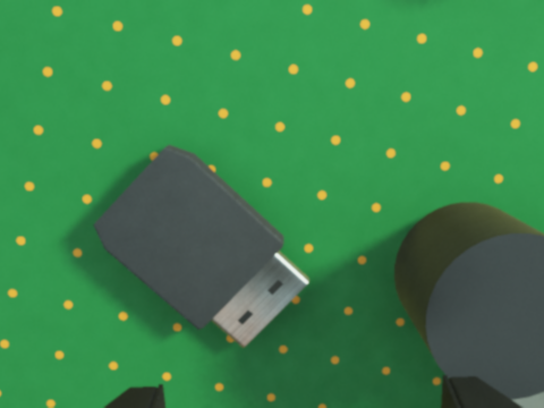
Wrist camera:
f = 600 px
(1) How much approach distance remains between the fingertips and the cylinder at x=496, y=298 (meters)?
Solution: 0.021 m
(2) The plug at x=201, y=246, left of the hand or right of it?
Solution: Left
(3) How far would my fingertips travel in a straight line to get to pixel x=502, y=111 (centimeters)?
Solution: 8.8 cm
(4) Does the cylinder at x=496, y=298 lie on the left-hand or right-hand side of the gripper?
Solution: Right
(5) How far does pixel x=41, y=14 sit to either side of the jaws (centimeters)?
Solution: 6.1 cm to the left
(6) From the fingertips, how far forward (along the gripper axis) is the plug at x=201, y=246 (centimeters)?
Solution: 4.5 cm
